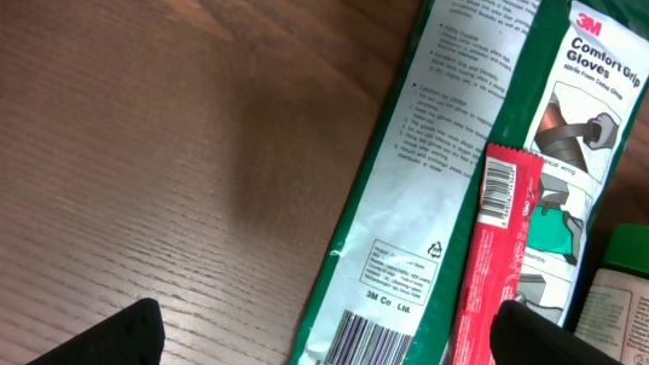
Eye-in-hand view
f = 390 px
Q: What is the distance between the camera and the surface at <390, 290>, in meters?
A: 0.192
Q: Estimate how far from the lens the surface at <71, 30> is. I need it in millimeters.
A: 184
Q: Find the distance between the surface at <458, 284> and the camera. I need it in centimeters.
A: 19.3
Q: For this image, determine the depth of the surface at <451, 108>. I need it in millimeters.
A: 194
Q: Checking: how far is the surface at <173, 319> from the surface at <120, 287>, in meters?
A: 0.030
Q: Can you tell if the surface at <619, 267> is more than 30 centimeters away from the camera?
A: no
